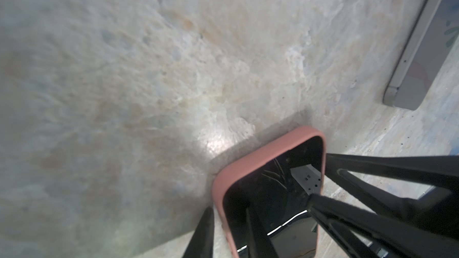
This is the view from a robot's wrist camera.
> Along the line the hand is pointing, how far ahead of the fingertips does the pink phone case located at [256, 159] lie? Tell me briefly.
8mm from the fingertips.
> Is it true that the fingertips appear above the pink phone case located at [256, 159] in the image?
Nope.
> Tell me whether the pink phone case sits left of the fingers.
nope
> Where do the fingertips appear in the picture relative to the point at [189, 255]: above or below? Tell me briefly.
The fingertips appear above the point at [189, 255] in the picture.
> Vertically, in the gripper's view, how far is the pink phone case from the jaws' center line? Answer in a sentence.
Nudge it 30mm up.
